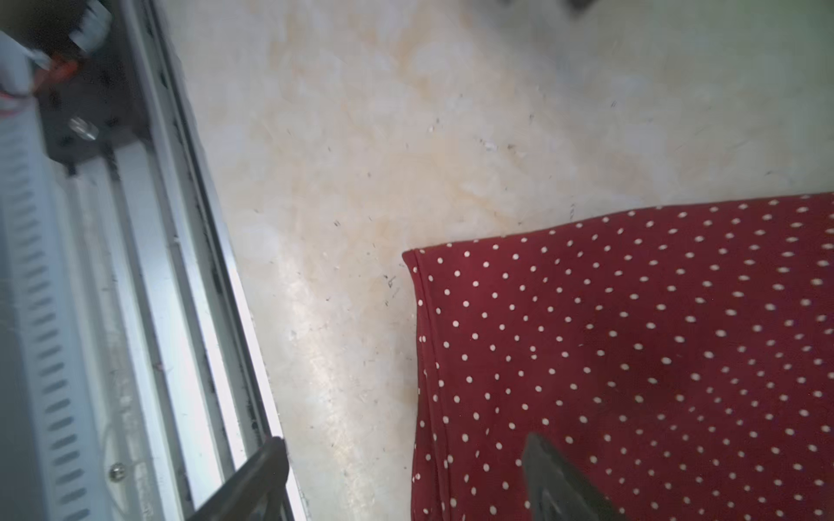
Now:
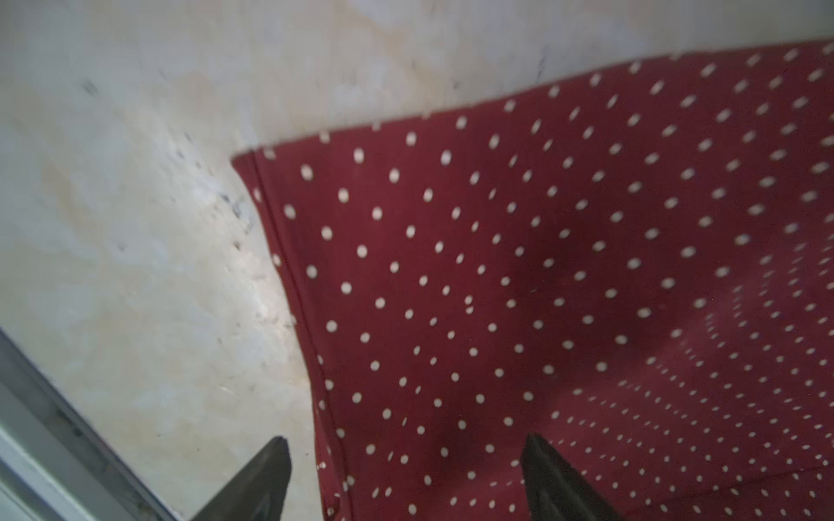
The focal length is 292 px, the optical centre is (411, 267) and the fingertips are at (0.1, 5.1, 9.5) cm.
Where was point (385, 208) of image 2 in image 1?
[480, 281]
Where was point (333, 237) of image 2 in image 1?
[450, 294]
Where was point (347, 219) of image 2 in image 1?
[459, 285]
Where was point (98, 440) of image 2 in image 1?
[265, 432]
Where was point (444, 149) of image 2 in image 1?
[514, 253]
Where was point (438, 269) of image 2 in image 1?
[511, 322]
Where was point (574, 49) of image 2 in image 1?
[591, 204]
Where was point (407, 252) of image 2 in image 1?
[492, 307]
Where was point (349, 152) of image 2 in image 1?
[462, 252]
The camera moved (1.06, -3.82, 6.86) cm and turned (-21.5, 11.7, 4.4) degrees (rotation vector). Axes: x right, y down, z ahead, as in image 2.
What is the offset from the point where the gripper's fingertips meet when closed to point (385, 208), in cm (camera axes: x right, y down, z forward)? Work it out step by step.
Same point in image 1: (480, 281)
Lens distortion: small, but non-square pixels can throw off triangulation
Depth ≈ 10.6 cm
Right of the camera ≈ -1.0 cm
Down from the camera ≈ -2.0 cm
Offset = (right, down, depth) - fingertips = (-1.0, -2.0, 10.6) - (0.1, 5.1, 9.5) = (-1.1, -7.1, 1.1) cm
Would closing now pinch that exact spot? no
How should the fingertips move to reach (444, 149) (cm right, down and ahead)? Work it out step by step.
Same point in image 1: (514, 253)
Lens distortion: small, but non-square pixels can throw off triangulation
Depth ≈ 10.5 cm
Right of the camera ≈ 1.2 cm
Down from the camera ≈ -4.0 cm
Offset = (right, down, depth) - fingertips = (1.2, -4.0, 10.5) - (0.1, 5.1, 9.5) = (1.1, -9.1, 1.0) cm
Would closing now pinch that exact spot? no
